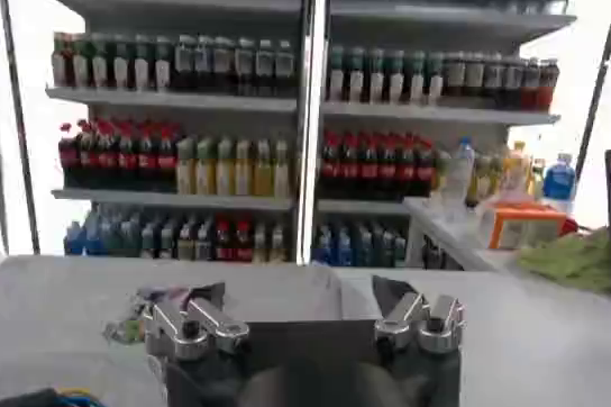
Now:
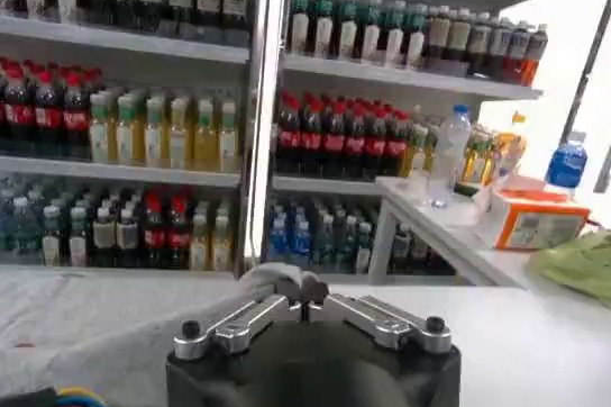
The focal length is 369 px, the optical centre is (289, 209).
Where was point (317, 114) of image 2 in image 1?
[354, 148]
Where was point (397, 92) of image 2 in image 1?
[425, 126]
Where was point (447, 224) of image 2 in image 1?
[456, 231]
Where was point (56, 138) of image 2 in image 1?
[152, 177]
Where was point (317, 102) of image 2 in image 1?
[354, 138]
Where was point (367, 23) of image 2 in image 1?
[392, 72]
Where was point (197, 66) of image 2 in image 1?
[255, 114]
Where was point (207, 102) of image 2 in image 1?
[264, 144]
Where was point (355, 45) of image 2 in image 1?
[383, 90]
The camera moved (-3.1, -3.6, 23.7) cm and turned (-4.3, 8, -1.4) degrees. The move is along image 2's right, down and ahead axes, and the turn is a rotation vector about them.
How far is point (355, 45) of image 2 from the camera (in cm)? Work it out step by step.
Same point in image 1: (383, 90)
Lens distortion: small
Without the rotation = (383, 90) rotated by (4.3, -8, 1.4) degrees = (335, 64)
Parallax in x = 335 - 355 = -20 px
Pixels from centre = 335 - 289 = 46 px
Depth = (focal length * move right - pixels from centre * move ahead) / parallax = (369 * (-3.1) - 46 * 23.7) / (-20) = (-1143.9 - 1090.2) / (-20) = -2234.1 / (-20) = 111.7 cm
